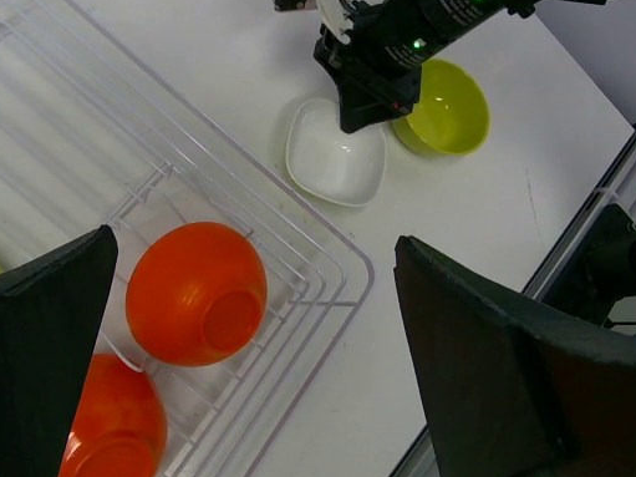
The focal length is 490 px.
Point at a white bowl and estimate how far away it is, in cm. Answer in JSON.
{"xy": [340, 167], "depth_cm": 51.6}
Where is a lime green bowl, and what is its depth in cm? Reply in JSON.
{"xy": [447, 121], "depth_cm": 56.2}
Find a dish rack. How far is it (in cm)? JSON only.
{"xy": [28, 132], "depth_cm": 42.8}
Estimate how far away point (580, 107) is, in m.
0.664
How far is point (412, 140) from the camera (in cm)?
52.2
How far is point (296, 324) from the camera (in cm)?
45.2
